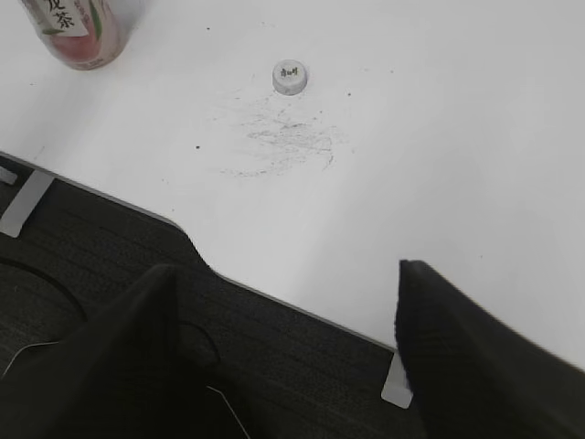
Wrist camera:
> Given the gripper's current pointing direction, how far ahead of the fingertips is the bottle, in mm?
About 299 mm.
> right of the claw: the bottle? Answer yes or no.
No.
